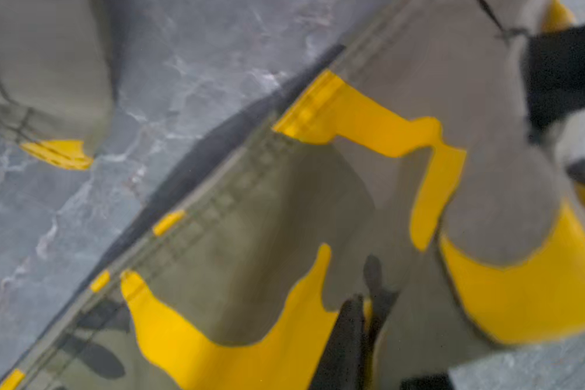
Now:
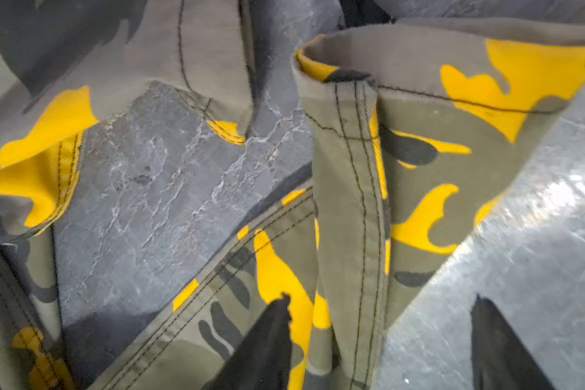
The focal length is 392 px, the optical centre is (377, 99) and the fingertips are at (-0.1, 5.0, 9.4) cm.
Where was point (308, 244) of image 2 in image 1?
[201, 277]
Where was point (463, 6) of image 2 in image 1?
out of view
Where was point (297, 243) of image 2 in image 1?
[184, 279]
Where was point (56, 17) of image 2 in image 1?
out of view
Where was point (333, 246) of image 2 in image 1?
[237, 273]
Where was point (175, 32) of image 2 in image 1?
out of view
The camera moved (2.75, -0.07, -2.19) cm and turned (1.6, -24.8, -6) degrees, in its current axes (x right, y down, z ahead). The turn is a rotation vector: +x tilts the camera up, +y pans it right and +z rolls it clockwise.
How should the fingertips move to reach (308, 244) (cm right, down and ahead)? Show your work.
Match in image 1: (201, 277)
Lens distortion: small
Corrected for the turn = (201, 277) rotated by (-1.6, 24.8, 6) degrees = (364, 263)
Shift in x = 364 - 308 = 56 px
Pixels from centre = 364 - 377 = -13 px
Depth = (focal length * move right - pixels from centre * move ahead) / shift = (392 * 2.75 - (-13) * (-2.19)) / 56 = (1078 - 28.47) / 56 = 1049.53 / 56 = 18.7 cm
Right of the camera: about -3.3 cm
Down from the camera: about 6.5 cm
Offset = (right, down, depth) - fingertips = (-3.3, 6.5, 18.7) - (-0.1, 5.0, 9.4) = (-3.2, 1.5, 9.3) cm
Between the fingers? no
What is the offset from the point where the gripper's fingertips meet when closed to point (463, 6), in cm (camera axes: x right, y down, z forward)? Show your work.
Match in image 1: out of view, so can't triangulate
Depth: about 14.7 cm
Right of the camera: about 3.2 cm
Down from the camera: about -3.3 cm
Offset = (right, down, depth) - fingertips = (3.2, -3.3, 14.7) - (-0.1, 5.0, 9.4) = (3.3, -8.3, 5.3) cm
Between the fingers? no
